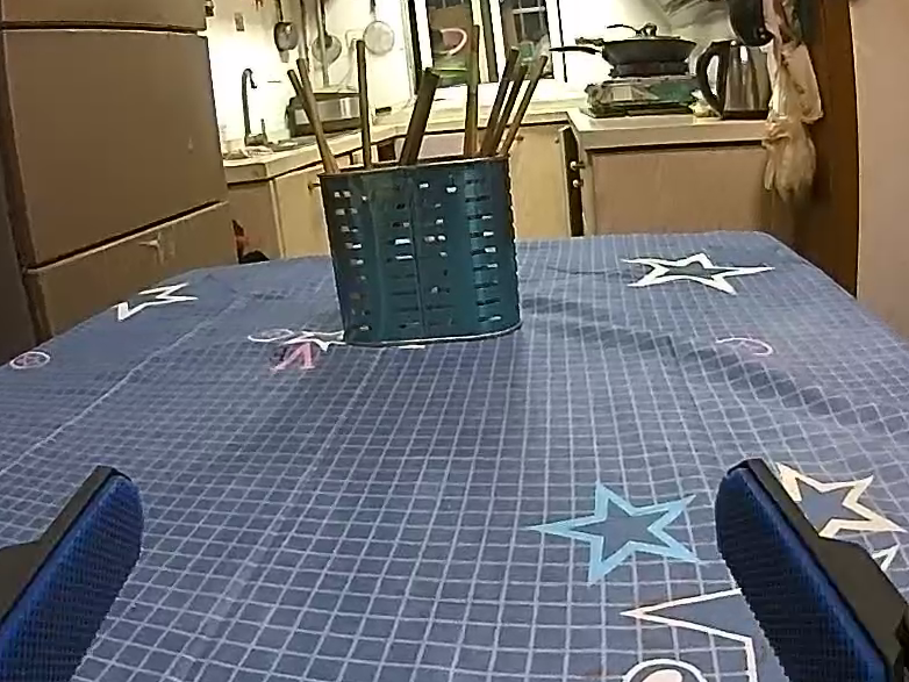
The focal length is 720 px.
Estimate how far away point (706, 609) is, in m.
0.23
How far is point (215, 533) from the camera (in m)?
0.32
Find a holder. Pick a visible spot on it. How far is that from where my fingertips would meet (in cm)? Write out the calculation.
Where the fingertips would meet: at (430, 457), depth ≈ 12.9 cm
Holder: at (423, 250), depth ≈ 54.9 cm
Ahead = object depth − fingertip depth = 54.9 − 12.9 = 42.0 cm
Right of the fingertips ≈ -0.2 cm
Down from the fingertips ≈ -4.4 cm
Straight-line distance = √(ahead² + right² + down²) = √(42.0² + (-0.2)² + (-4.4)²) = 42.2 cm
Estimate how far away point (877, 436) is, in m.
0.31
